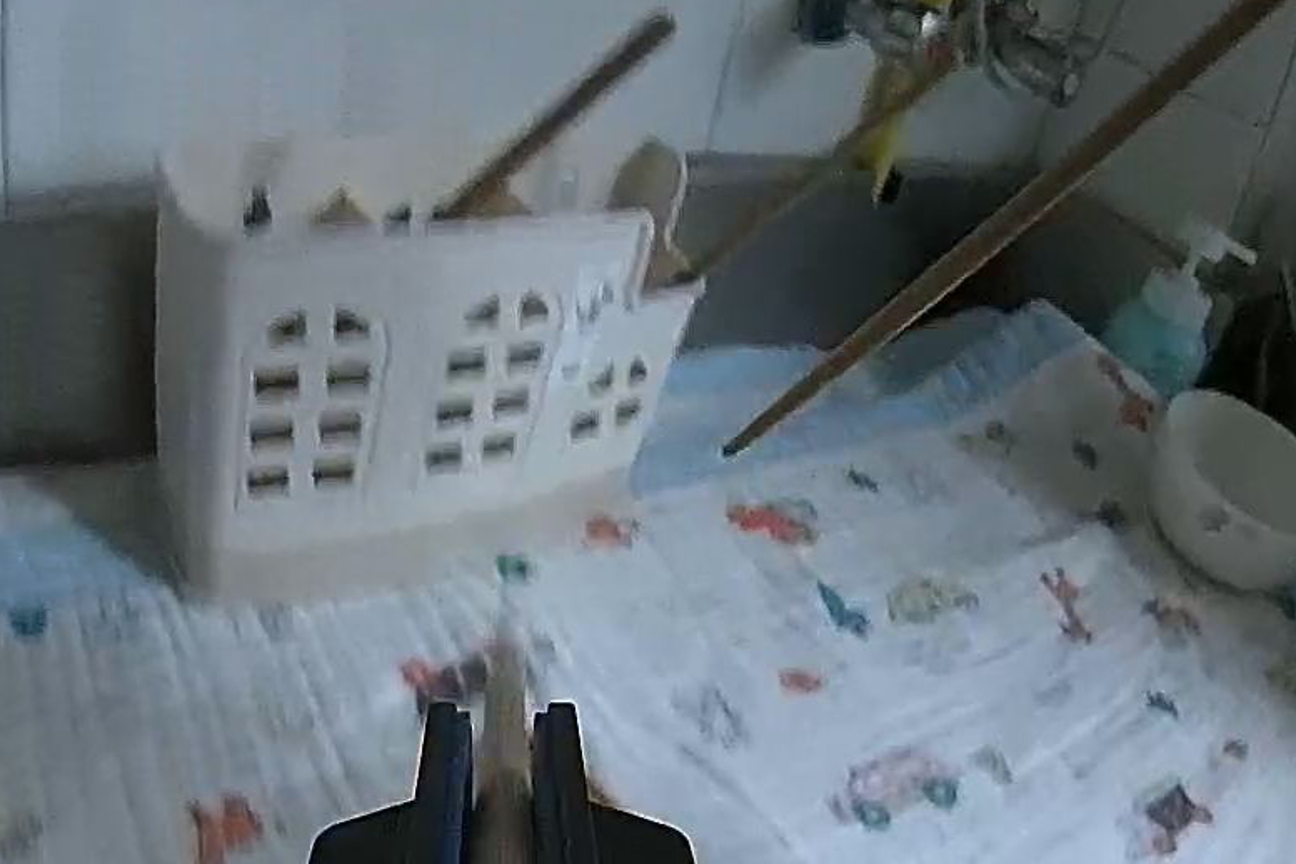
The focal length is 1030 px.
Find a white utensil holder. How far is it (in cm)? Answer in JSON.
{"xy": [381, 401], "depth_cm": 31.7}
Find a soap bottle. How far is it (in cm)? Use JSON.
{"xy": [1160, 332], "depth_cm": 51.9}
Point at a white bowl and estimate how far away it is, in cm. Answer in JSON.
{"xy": [1243, 521], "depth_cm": 42.1}
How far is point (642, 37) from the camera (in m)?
0.247
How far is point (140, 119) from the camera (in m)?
0.341
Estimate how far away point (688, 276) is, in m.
0.375
